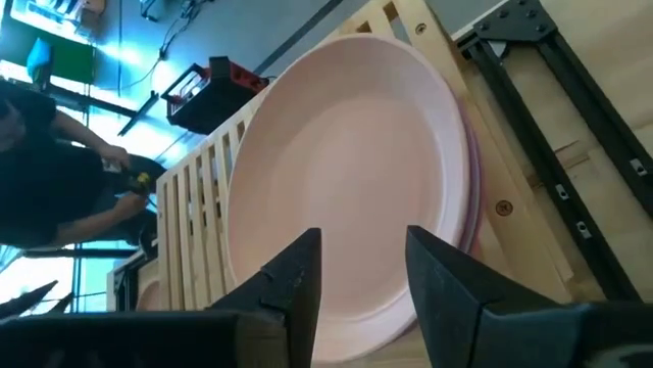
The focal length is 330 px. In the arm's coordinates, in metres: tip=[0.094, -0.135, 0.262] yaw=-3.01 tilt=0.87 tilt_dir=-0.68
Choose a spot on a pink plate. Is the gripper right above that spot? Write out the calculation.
Pink plate: pixel (352, 167)
Where the gripper would land: (467, 250)
Offset right in the image ≈ -0.080 m
Offset up in the image ≈ 0.064 m
Image right, in the arm's axes = (cos(yaw), sin(yaw)) = (cos(-3.01), sin(-3.01)) = (-0.991, -0.131)
Image up, in the arm's axes = (-sin(yaw), cos(yaw)) = (0.131, -0.991)
Move = offset right * image right + offset up * image up = -0.080 * (-0.991, -0.131) + 0.064 * (0.131, -0.991) = (0.088, -0.053) m
New position = tip + move = (0.094, -0.135) + (0.088, -0.053) = (0.182, -0.188) m
Distance to move = sqrt(0.088^2 + (-0.053)^2) = 0.103 m
Lined up (within 0.02 m)? 0.103 >= 0.02, so no
